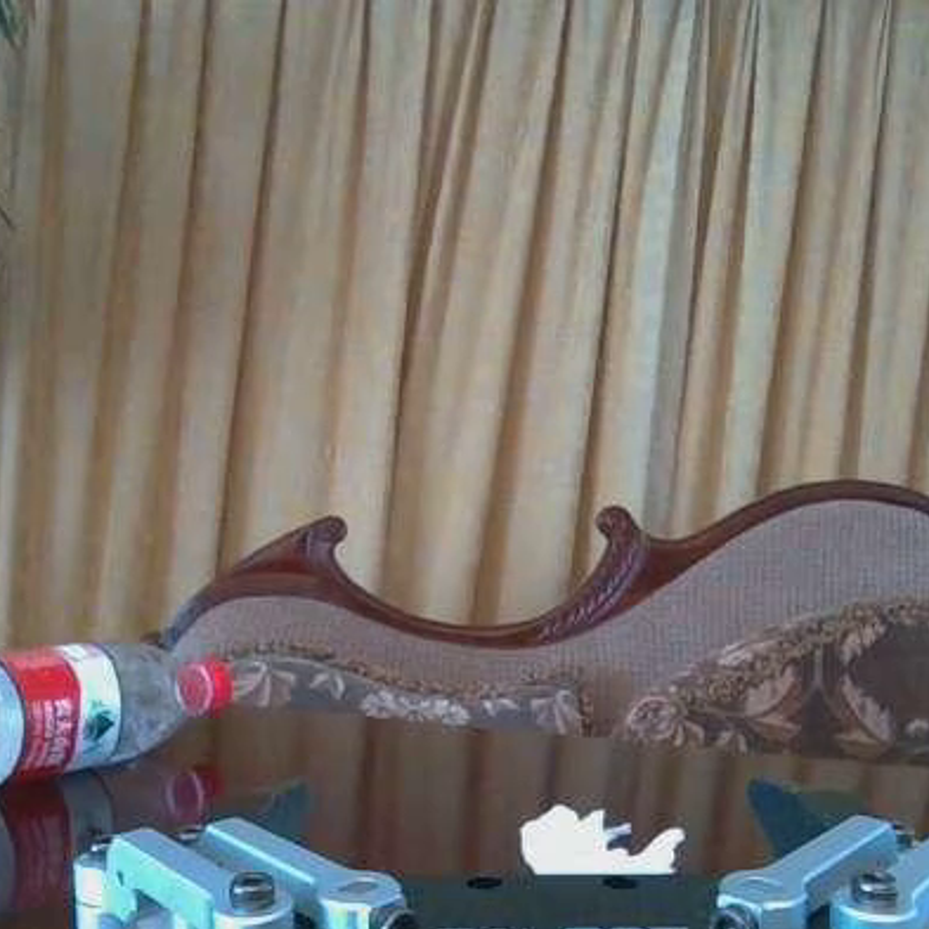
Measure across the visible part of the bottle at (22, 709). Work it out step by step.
True size: about 5.9 cm
Edges: (11, 653), (35, 776)
Size in the image = sqrt((35 - 11)^2 + (776 - 653)^2) = 125 px
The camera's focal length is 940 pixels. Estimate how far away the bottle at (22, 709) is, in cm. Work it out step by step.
Depth = focal length * true size / size in the image = 940 * 5.9 / 125 = 44.4 cm
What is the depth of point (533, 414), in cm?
234.0
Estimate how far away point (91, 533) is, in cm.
229.1
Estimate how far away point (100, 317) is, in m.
2.236
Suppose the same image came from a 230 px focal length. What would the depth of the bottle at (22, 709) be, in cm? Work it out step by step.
Depth = focal length * true size / size in the image = 230 * 5.9 / 125 = 10.9 cm
